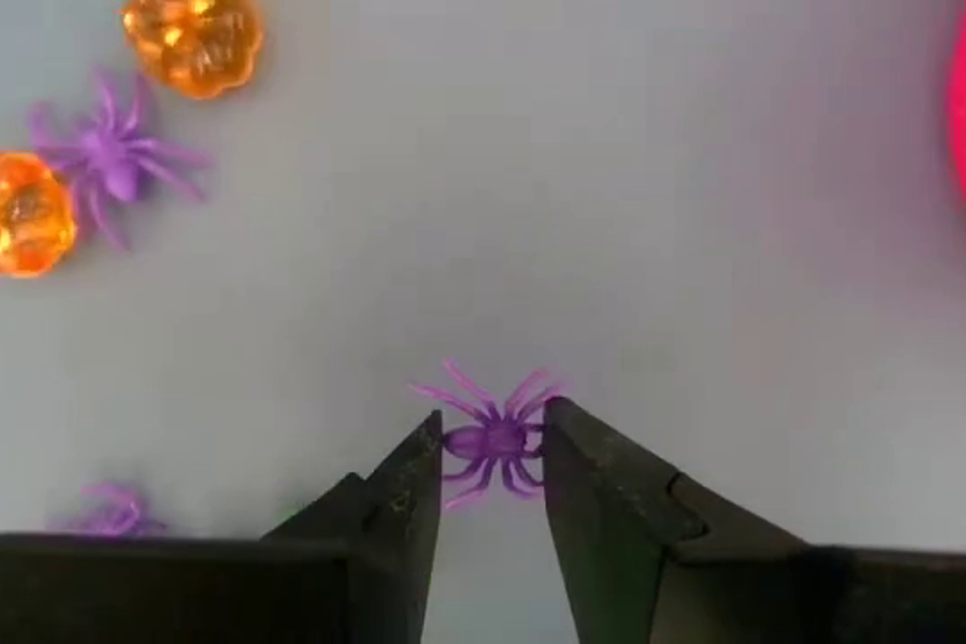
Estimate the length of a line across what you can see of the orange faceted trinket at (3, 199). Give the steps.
Actual span ≈ 2.3 cm
Edges: (3, 152), (3, 274)
Span in pixels = 274 - 152 = 122 px
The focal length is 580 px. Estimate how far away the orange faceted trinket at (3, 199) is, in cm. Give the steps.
Depth = focal length × actual span / span in pixels = 580 × 2.3 / 122 = 10.9 cm
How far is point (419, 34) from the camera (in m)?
0.112
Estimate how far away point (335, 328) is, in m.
0.123
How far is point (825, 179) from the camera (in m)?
0.121
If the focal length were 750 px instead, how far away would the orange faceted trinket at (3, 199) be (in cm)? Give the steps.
Depth = focal length × actual span / span in pixels = 750 × 2.3 / 122 = 14.1 cm
